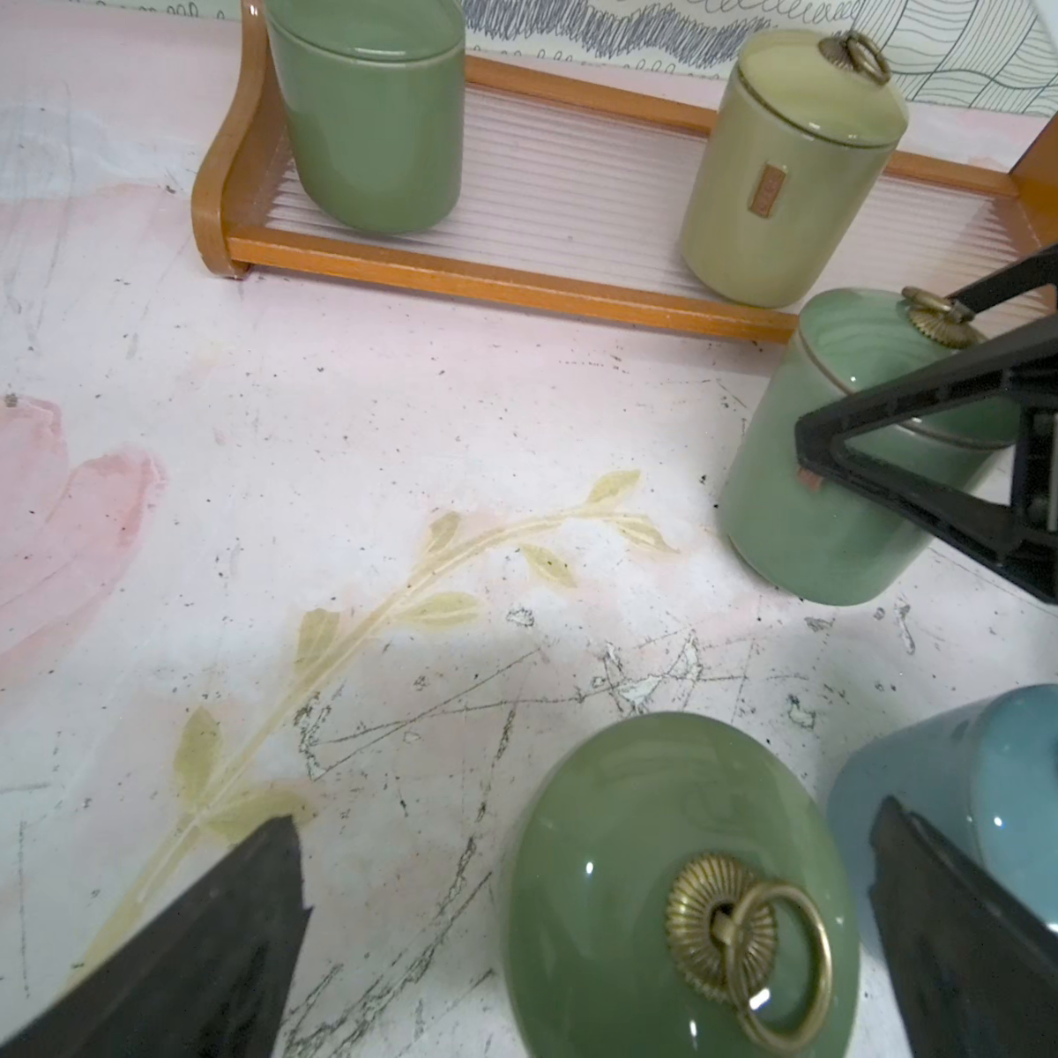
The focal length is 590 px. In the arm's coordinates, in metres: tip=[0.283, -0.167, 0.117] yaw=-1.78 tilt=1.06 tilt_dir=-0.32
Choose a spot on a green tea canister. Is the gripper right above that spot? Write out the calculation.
Green tea canister: at (370, 119)
Going straight down, the gripper lands at: (567, 865)
Error right in the picture: about -0.082 m
Error up in the picture: about 0.237 m
Picture right, in the arm's axes = (cos(yaw), sin(yaw)) = (cos(-1.78), sin(-1.78)) = (-0.208, -0.978)
Picture up, in the arm's axes = (-sin(yaw), cos(yaw)) = (0.978, -0.208)
Move = error right * picture right + error up * picture up = -0.082 * (-0.208, -0.978) + 0.237 * (0.978, -0.208) = (0.249, 0.031) m
New position = tip + move = (0.283, -0.167) + (0.249, 0.031) = (0.532, -0.136) m
Length of the move = sqrt(0.249^2 + 0.031^2) = 0.251 m
Lined up (within 0.02 m)? 0.251 >= 0.02, so no
